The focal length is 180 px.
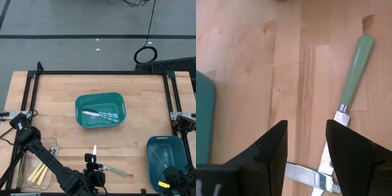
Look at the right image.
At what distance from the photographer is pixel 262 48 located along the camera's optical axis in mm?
321

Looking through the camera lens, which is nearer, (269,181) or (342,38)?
(269,181)

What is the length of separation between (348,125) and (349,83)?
0.179 feet

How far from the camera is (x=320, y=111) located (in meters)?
0.240

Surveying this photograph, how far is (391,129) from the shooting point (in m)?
0.198

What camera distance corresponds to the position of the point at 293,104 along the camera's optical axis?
261 millimetres

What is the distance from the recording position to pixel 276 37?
313 millimetres

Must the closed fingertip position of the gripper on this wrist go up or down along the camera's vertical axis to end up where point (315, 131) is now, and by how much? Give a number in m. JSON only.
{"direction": "down", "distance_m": 0.024}

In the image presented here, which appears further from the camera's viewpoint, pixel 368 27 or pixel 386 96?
pixel 368 27

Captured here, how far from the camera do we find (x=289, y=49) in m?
0.292

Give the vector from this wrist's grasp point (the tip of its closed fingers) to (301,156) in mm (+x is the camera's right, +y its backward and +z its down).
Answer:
(3, -124, 58)

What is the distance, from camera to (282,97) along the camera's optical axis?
0.273 meters

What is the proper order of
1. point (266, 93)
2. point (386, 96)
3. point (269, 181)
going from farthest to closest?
point (266, 93) > point (386, 96) > point (269, 181)

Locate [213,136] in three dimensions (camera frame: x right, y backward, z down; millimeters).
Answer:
(-146, -316, 71)

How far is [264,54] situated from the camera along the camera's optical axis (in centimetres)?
31.5

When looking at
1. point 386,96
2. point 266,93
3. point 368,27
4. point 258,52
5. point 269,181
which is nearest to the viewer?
point 269,181

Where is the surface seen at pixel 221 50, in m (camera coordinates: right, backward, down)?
(-0.156, -0.375, -0.101)

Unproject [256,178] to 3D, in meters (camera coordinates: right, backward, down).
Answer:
(-0.010, -0.046, 0.021)

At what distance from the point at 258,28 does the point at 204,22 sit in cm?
19.5

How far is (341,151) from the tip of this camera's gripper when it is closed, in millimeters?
31

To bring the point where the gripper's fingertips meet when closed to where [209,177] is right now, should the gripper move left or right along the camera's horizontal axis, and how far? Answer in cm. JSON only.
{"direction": "left", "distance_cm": 2.4}

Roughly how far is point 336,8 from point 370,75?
12.5cm

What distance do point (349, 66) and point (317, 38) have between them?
0.071 metres

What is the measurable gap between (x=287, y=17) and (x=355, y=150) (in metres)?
0.297

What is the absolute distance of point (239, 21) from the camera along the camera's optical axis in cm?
37.5

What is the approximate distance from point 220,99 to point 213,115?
1.33 inches

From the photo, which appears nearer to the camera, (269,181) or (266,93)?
(269,181)
